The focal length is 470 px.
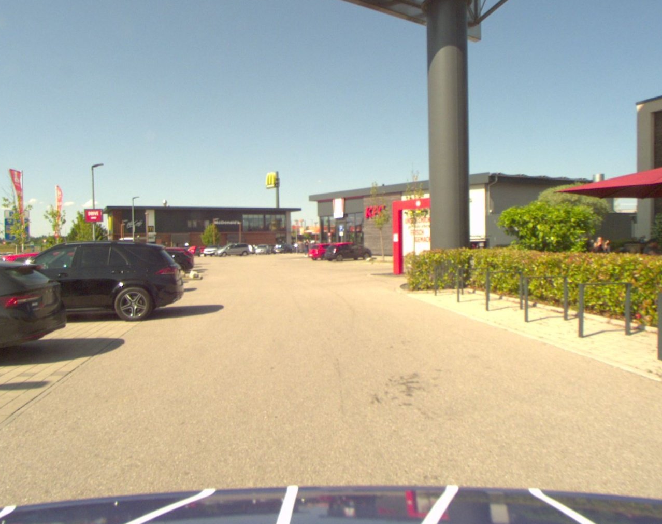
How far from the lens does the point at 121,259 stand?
1001 cm

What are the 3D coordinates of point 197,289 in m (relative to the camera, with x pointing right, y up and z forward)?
(-5.41, -1.09, 18.45)

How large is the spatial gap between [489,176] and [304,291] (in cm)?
2000

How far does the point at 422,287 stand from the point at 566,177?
28.5 metres

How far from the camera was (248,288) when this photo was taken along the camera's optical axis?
18.1m

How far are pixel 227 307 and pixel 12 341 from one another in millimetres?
6951

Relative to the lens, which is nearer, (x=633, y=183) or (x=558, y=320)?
(x=558, y=320)

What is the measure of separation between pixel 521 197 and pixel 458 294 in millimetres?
23332

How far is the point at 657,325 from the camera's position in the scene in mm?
7579

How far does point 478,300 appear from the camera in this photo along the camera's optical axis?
12.6 meters

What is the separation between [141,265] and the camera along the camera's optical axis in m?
10.0

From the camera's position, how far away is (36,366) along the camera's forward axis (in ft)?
21.9

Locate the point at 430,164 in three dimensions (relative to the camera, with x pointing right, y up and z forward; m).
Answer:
(3.00, 3.03, 14.94)

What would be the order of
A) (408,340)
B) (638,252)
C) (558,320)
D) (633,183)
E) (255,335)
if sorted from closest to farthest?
(408,340)
(255,335)
(558,320)
(633,183)
(638,252)

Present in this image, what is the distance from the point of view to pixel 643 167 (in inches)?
826

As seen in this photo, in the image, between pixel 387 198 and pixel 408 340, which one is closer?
pixel 408 340

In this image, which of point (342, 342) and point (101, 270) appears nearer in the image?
point (342, 342)

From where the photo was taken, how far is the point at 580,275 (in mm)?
9164

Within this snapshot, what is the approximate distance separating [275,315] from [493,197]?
25231 mm

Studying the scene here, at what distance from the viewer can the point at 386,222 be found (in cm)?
3352

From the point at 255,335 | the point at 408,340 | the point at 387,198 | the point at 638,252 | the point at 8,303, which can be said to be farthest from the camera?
the point at 387,198

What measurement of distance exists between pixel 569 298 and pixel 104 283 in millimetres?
9475

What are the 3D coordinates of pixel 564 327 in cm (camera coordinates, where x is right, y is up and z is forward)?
(408, -114, 875)
